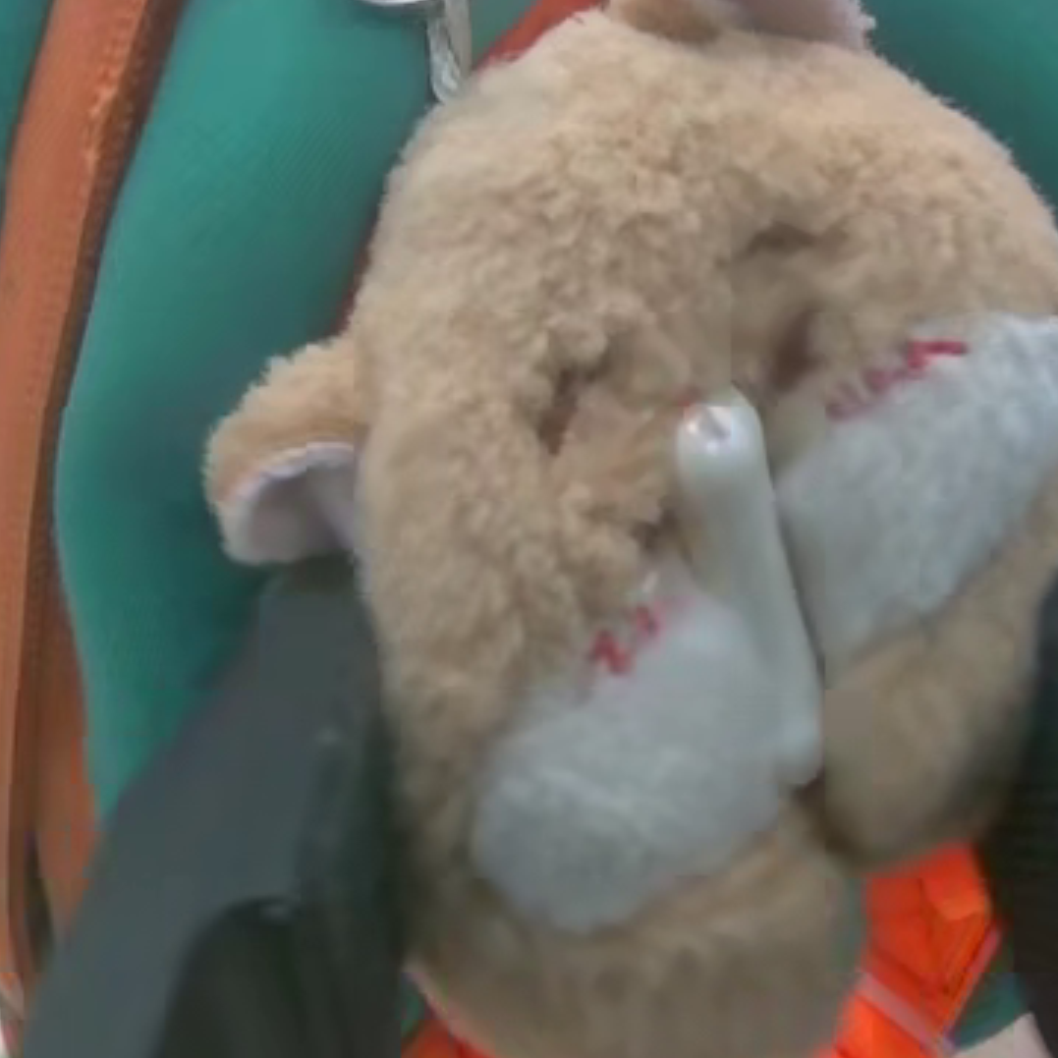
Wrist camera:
For the beige plush toy, the width is 5.4 cm.
The estimated depth of the beige plush toy from the camera is 7.3 cm.
